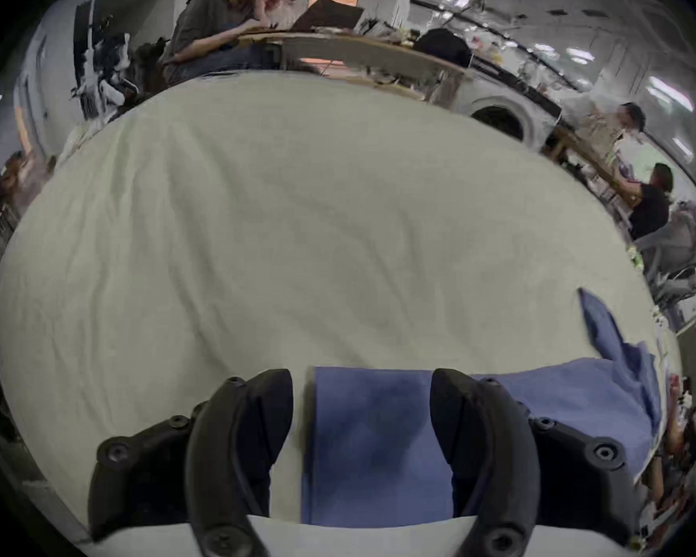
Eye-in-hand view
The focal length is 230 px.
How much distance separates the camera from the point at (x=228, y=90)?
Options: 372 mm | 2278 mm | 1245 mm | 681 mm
372 mm
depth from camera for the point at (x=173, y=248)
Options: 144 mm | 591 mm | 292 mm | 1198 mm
144 mm
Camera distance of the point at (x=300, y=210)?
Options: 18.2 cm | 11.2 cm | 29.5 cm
18.2 cm
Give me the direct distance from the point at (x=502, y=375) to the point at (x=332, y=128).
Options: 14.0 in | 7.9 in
14.0 in
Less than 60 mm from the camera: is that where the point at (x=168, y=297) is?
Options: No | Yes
No
